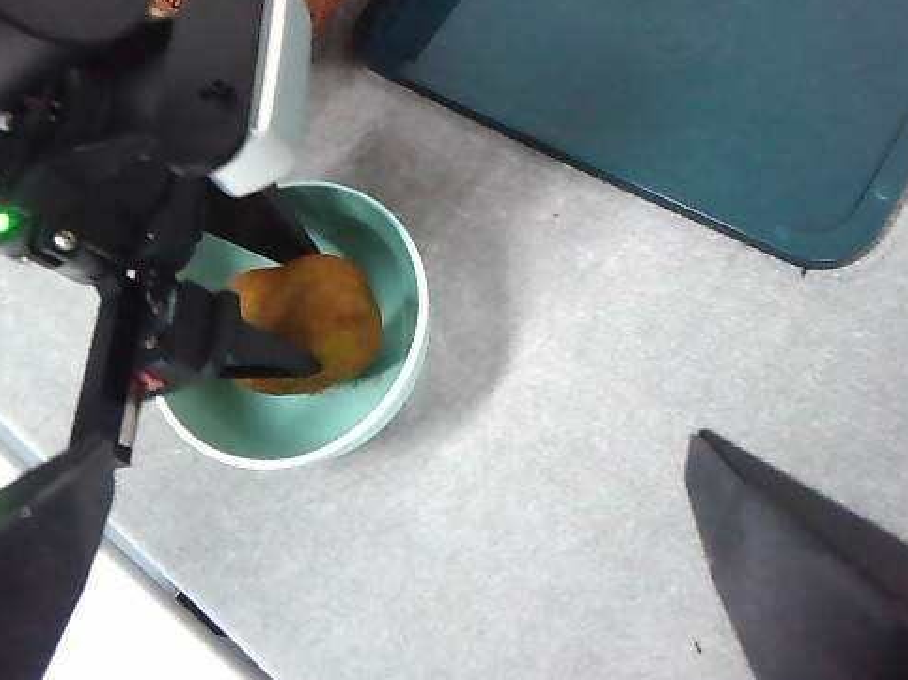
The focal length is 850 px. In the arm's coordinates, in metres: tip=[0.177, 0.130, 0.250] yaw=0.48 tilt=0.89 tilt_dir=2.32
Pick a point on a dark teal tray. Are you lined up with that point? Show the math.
Dark teal tray: at (668, 34)
Going straight down, the gripper lands at: (584, 608)
Gap right in the image: about 0.063 m
Gap up in the image: about 0.248 m
Image right, in the arm's axes = (cos(yaw), sin(yaw)) = (cos(0.48), sin(0.48)) = (0.887, 0.462)
Image up, in the arm's axes = (-sin(yaw), cos(yaw)) = (-0.462, 0.887)
Move = gap right * image right + gap up * image up = 0.063 * (0.887, 0.462) + 0.248 * (-0.462, 0.887) = (-0.059, 0.249) m
Goal = tip + move = (0.177, 0.130) + (-0.059, 0.249) = (0.118, 0.379) m
Length of the move = sqrt((-0.059)^2 + 0.249^2) = 0.256 m
Lined up (within 0.02 m)? 0.256 >= 0.02, so no
